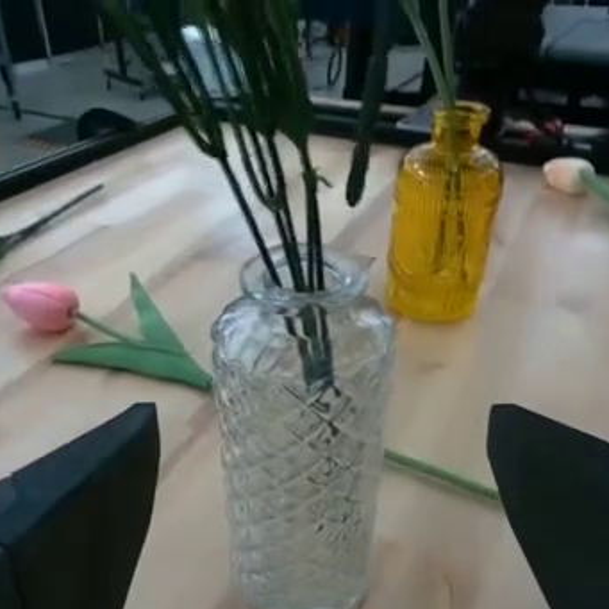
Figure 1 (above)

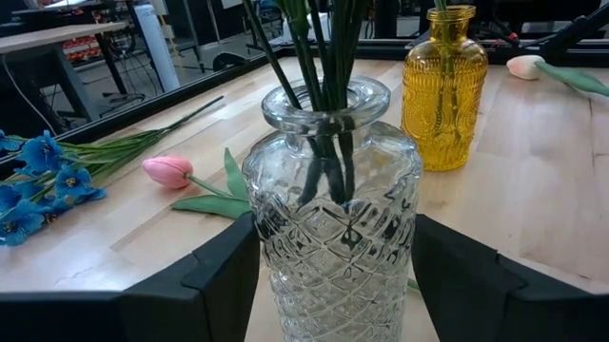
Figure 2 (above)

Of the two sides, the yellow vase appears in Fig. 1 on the right.
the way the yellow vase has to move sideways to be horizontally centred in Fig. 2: left.
